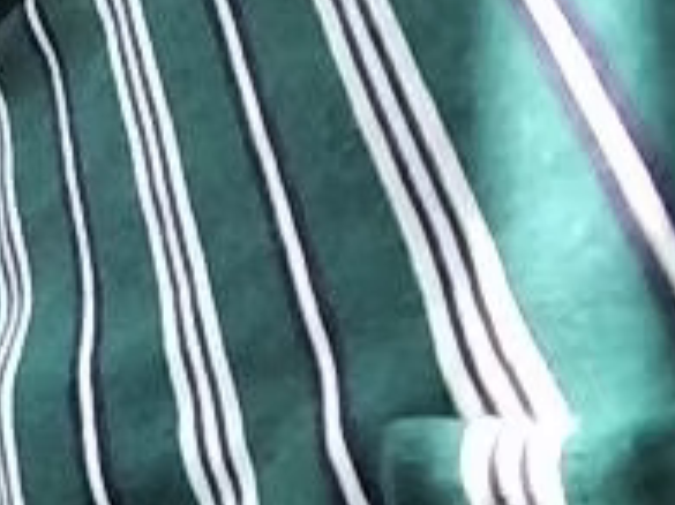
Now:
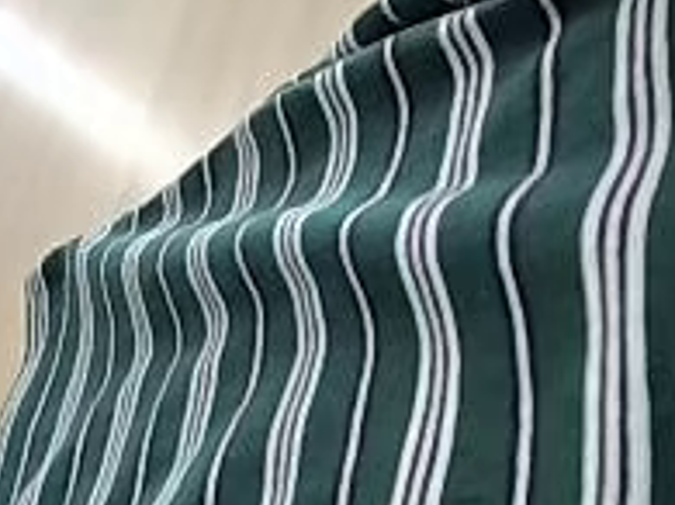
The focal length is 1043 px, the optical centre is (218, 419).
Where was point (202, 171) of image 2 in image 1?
out of view
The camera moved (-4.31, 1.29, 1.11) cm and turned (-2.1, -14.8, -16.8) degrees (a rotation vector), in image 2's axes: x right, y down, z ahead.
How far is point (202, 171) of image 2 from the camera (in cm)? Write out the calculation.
Match in image 1: out of view, so can't triangulate
Depth ~ 28.0 cm
